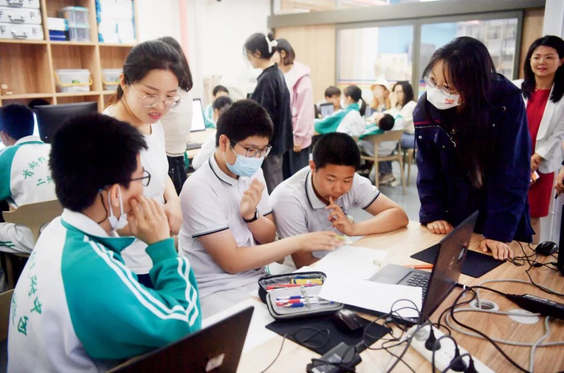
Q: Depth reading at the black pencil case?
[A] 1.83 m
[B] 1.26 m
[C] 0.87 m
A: A
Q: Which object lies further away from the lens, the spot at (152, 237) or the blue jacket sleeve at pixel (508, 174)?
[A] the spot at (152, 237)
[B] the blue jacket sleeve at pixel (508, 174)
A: B
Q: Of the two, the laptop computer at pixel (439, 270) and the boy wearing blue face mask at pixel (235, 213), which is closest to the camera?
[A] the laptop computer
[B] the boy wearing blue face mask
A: A
